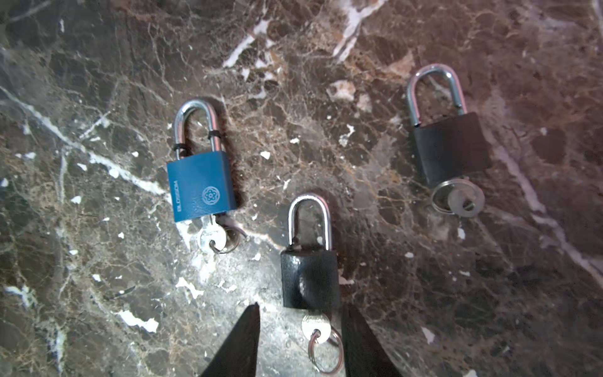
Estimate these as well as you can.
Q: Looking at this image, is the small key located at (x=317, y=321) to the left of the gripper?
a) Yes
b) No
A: b
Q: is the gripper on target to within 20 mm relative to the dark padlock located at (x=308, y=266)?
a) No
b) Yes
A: b
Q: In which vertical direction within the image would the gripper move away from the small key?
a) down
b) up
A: b
